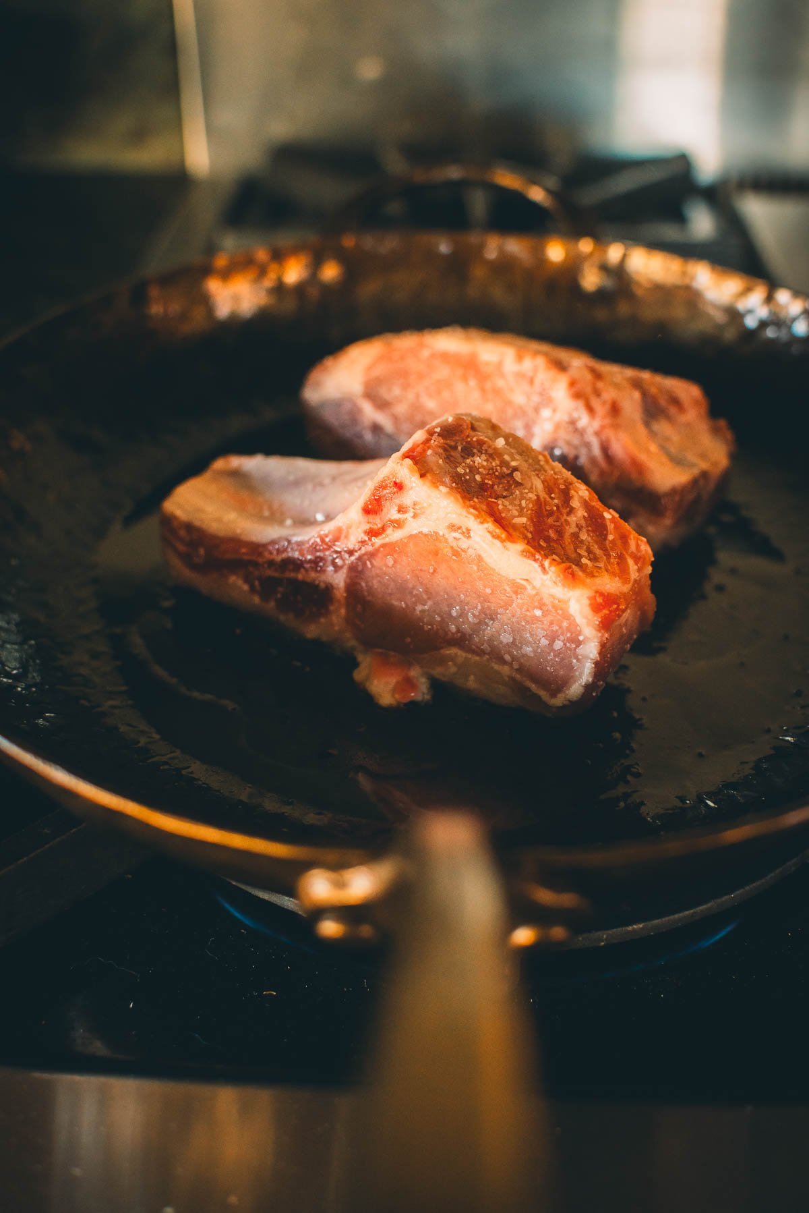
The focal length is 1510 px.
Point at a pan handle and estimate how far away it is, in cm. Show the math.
Location: (462, 177)
Opposite edges: (341, 206), (586, 214)
Apparent size = sqrt((586 - 341)**2 + (214 - 206)**2) = 245 px
Real size ~ 10.0 cm
Depth = focal length * real size / apparent size = 1510 * 10.0 / 245 = 61.6 cm
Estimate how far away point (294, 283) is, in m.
0.60
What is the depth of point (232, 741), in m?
0.42
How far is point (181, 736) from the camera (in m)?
0.42
